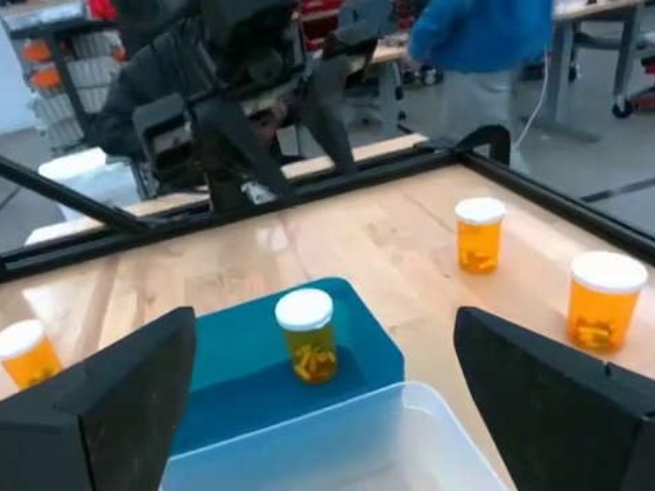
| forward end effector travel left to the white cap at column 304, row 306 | 209 millimeters |
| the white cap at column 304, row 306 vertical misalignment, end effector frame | down 107 millimeters |
